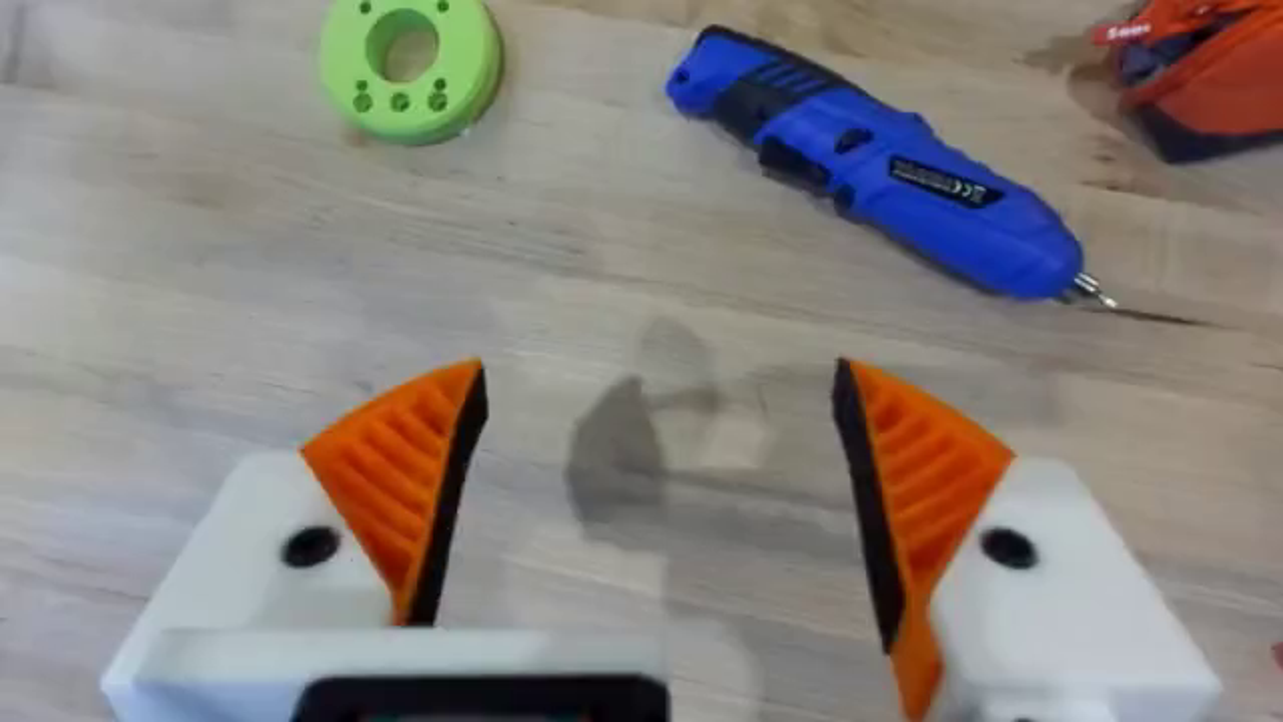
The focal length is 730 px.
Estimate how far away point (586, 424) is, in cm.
36.7
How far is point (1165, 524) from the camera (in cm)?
34.6
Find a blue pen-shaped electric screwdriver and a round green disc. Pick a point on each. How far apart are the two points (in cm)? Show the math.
Blue pen-shaped electric screwdriver: at (852, 149), depth ≈ 32.6 cm
Round green disc: at (411, 111), depth ≈ 36.1 cm
Difference in the image plane ≈ 20.9 cm
Depth difference = 36.1 - 32.6 = 3.5 cm
Straight-line distance = √(difference in the image plane² + depth difference²) = √(20.9² + 3.5²) = 21.2 cm
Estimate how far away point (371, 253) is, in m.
0.38
